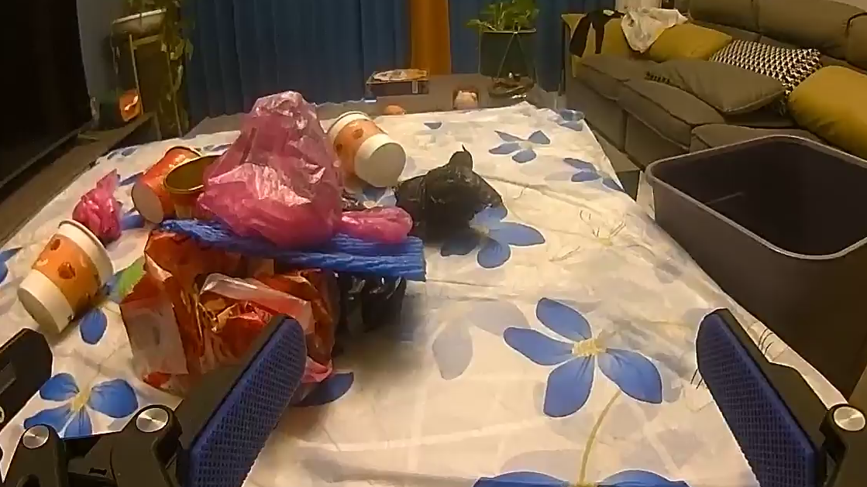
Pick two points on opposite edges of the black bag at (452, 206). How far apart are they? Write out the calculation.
Physical size ≈ 5.9 cm
Edge pixels: (429, 170), (466, 228)
Size in the image = √((466 - 429)² + (228 - 170)²) = 69 px
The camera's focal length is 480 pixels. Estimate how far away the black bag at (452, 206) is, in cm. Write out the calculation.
Depth = focal length × physical size / size in the image = 480 × 5.9 / 69 = 41.0 cm
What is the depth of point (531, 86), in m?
1.14
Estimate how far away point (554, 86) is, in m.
3.53
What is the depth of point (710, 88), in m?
1.82
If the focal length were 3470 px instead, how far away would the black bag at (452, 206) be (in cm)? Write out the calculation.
Depth = focal length × physical size / size in the image = 3470 × 5.9 / 69 = 296.7 cm
